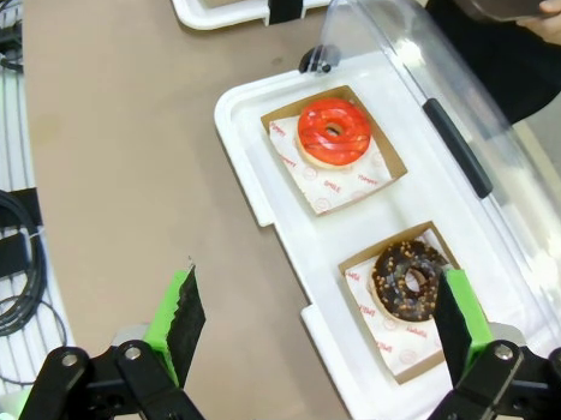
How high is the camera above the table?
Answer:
47.1 cm
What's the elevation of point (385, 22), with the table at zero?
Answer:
17.9 cm
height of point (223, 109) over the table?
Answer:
2.8 cm
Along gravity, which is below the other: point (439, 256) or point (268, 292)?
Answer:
point (268, 292)
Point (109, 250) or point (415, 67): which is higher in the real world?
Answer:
point (415, 67)
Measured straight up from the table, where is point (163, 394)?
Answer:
37.4 cm
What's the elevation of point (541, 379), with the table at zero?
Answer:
38.2 cm
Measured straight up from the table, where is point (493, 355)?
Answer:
38.0 cm
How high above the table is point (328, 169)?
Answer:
1.6 cm
